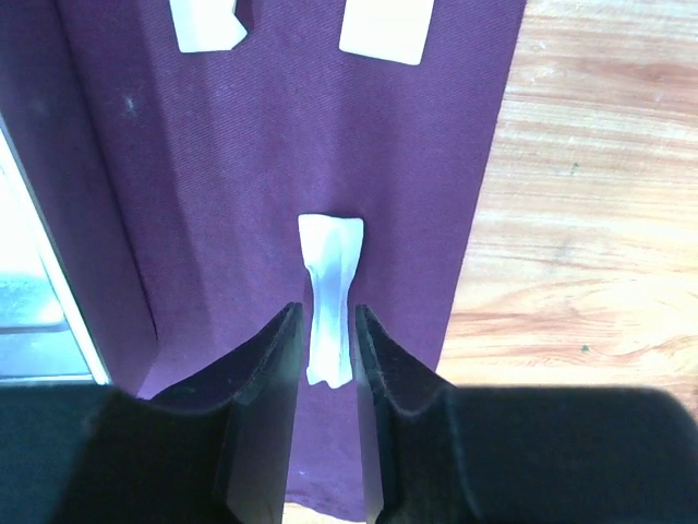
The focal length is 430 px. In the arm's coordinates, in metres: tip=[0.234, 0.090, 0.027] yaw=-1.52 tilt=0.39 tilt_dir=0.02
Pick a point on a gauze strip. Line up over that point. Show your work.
Gauze strip: at (329, 295)
Spot straight below the gripper: (328, 302)
Offset right in the image ≈ 0.001 m
Offset up in the image ≈ 0.003 m
Image right, in the arm's axes = (cos(yaw), sin(yaw)) = (cos(-1.52), sin(-1.52)) = (0.051, -0.999)
Image up, in the arm's axes = (-sin(yaw), cos(yaw)) = (0.999, 0.051)
Move = offset right × image right + offset up × image up = 0.001 × (0.051, -0.999) + 0.003 × (0.999, 0.051) = (0.003, -0.001) m
New position = tip + move = (0.234, 0.090) + (0.003, -0.001) = (0.237, 0.089) m
Distance to move = √(0.003² + (-0.001)²) = 0.003 m
Lined up before moving (within 0.02 m)? 0.003 < 0.02, so yes
